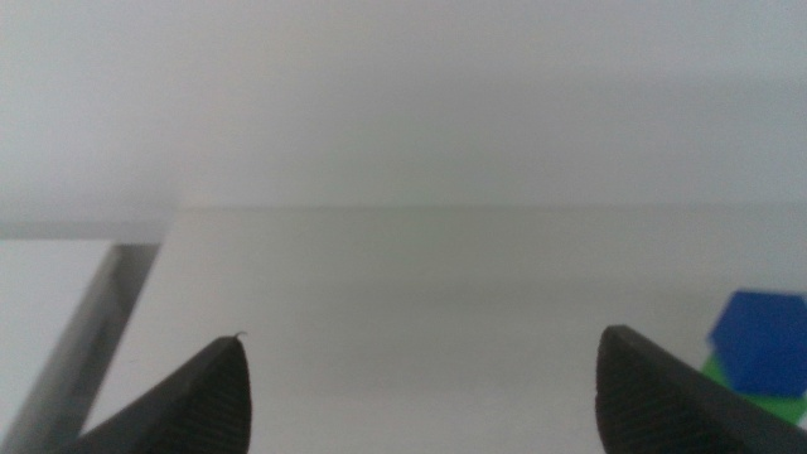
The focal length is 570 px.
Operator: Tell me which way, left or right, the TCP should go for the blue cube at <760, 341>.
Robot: Right.
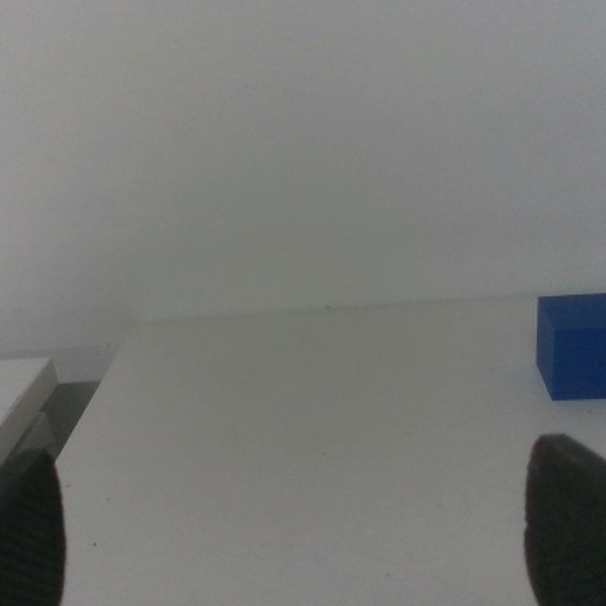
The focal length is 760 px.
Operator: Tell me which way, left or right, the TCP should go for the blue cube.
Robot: Right.
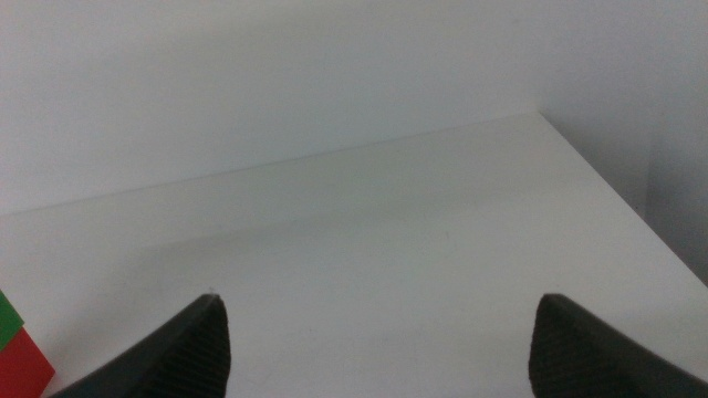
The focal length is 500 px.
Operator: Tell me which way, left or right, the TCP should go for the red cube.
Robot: Left.
